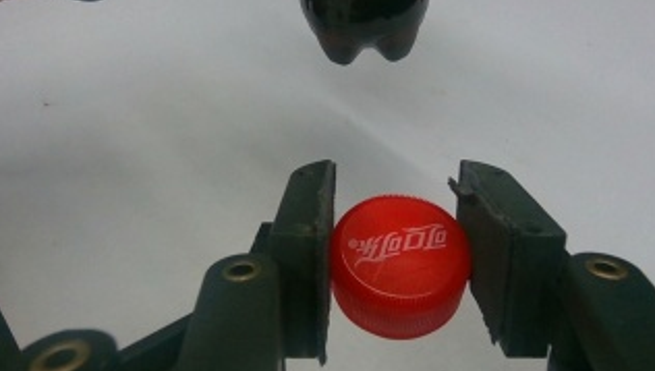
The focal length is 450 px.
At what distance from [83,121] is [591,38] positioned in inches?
14.65

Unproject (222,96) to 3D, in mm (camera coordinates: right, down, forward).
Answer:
(-75, -64, 328)

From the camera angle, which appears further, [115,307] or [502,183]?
[115,307]

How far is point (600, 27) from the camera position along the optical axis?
317 mm

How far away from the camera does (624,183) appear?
24.3 centimetres

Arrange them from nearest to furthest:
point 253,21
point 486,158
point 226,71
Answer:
1. point 486,158
2. point 226,71
3. point 253,21

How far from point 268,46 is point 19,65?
0.21 metres

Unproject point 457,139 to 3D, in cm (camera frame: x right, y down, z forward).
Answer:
(8.1, -2.9, 27.6)

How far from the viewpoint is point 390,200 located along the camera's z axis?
99mm

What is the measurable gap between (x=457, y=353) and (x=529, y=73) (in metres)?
0.20

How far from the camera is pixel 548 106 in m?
0.28

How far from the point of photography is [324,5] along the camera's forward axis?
0.624ft

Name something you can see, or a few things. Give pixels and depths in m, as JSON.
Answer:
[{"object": "red screw cap", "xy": [399, 260], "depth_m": 0.087}]

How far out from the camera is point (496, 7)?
346mm

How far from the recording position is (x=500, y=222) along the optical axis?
0.252 ft

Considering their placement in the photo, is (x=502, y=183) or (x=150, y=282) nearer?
(x=502, y=183)

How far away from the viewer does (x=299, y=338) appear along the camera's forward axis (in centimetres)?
8.0

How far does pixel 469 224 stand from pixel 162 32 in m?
0.36
